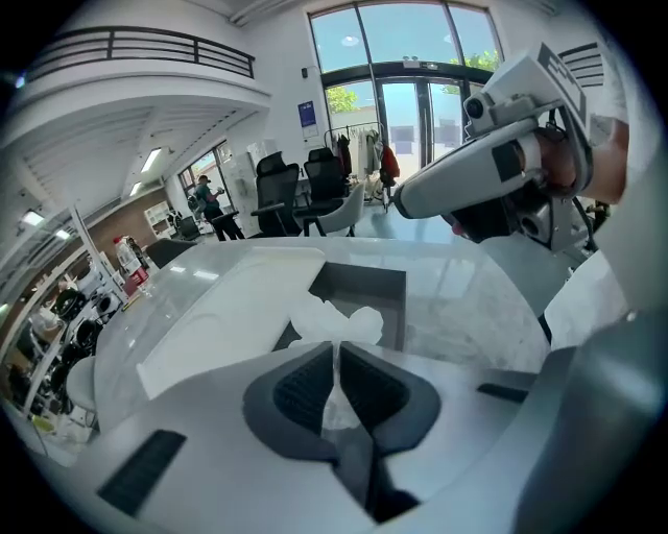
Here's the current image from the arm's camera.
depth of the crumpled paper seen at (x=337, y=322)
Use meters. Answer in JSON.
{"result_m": 0.122}
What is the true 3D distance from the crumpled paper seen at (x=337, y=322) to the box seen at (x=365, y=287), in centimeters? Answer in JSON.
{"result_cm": 11.1}
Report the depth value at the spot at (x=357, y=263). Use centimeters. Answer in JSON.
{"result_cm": 31.8}
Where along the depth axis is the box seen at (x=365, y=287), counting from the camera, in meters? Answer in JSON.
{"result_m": 0.223}
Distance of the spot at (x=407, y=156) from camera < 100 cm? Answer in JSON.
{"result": false}
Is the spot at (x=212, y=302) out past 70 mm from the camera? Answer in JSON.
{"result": true}
